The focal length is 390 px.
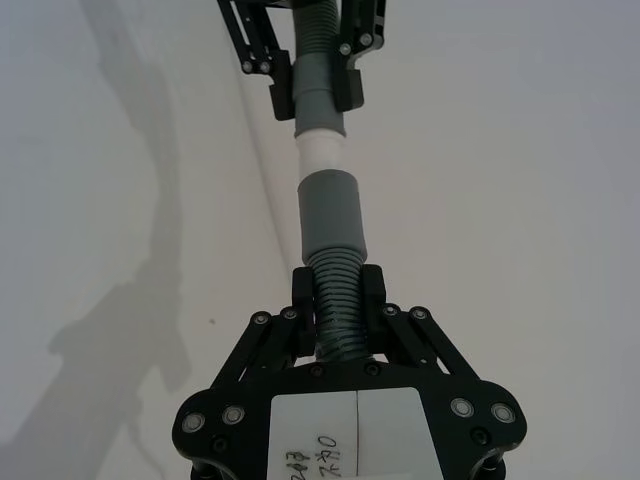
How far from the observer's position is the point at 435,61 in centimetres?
47.3

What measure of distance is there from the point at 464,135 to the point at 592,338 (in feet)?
0.86

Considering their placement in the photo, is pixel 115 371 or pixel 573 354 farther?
pixel 573 354

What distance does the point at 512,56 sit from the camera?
456 mm

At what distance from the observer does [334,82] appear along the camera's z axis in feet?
0.62

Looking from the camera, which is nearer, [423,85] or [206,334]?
[206,334]

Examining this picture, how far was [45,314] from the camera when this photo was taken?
0.614ft

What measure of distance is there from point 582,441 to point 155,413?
42.1cm

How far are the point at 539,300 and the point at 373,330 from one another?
1.143ft

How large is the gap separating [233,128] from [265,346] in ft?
0.95

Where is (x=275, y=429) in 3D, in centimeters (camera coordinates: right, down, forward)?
(-1.3, 5.1, 10.6)

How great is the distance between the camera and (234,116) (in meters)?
0.39

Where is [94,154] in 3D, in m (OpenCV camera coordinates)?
(-0.140, -0.053, 0.240)

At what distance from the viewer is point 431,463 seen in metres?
0.10

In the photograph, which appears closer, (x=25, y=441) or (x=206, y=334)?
(x=25, y=441)

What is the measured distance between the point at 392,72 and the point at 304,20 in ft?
1.06

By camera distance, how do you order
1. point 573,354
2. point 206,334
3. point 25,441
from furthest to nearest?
point 573,354 → point 206,334 → point 25,441

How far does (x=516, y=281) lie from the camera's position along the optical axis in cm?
42.8

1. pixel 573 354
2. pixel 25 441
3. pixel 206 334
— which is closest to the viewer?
pixel 25 441

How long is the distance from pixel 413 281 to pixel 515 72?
0.27 meters

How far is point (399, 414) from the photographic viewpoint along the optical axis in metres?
0.11

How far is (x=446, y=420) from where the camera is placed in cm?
10.8

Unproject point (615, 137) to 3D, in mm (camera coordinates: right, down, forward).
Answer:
(325, -114, 431)
